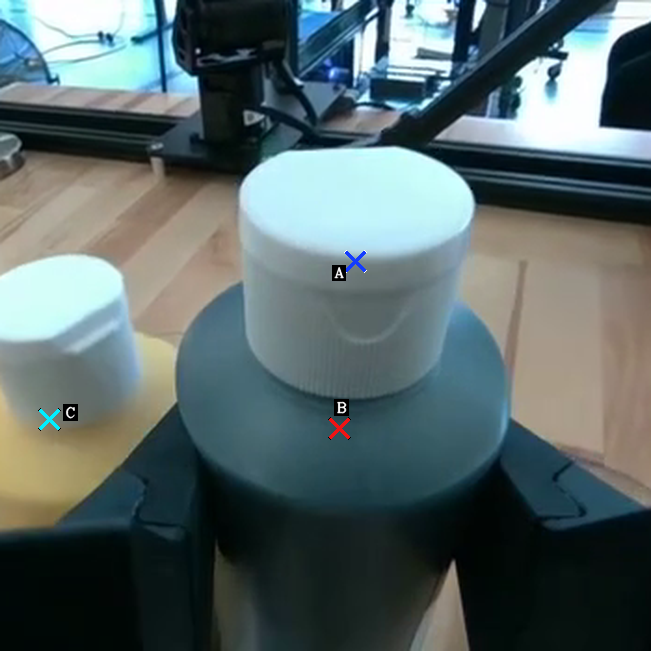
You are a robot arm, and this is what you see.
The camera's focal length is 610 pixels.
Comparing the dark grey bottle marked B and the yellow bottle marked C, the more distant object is the yellow bottle.
